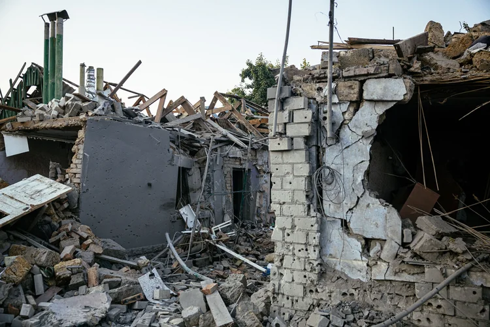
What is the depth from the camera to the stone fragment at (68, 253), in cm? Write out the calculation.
Edge pixels: (74, 245), (61, 260)
Actual size across the view ≈ 31.7 cm
Size in the image = √((74 - 61)² + (260 - 245)²) = 20 px
Focal length ≈ 390 px
Distance from the camera = focal length · actual size / size in the image = 390 · 31.7 / 20 = 618.1 cm
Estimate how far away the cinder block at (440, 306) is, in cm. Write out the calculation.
Edge pixels: (422, 305), (454, 314)
Actual size across the view ≈ 38.6 cm
Size in the image = √((454 - 422)² + (314 - 305)²) = 33 px
Distance from the camera = focal length · actual size / size in the image = 390 · 38.6 / 33 = 456.2 cm
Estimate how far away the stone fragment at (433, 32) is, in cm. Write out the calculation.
Edge pixels: (430, 20), (440, 47)
Actual size across the view ≈ 37.7 cm
Size in the image = √((440 - 430)² + (47 - 20)²) = 29 px
Distance from the camera = focal length · actual size / size in the image = 390 · 37.7 / 29 = 507.0 cm
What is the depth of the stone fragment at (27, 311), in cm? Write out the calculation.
Edge pixels: (20, 310), (34, 310)
Actual size across the view ≈ 18.5 cm
Size in the image = 34 - 20 = 14 px
Distance from the camera = focal length · actual size / size in the image = 390 · 18.5 / 14 = 515.4 cm
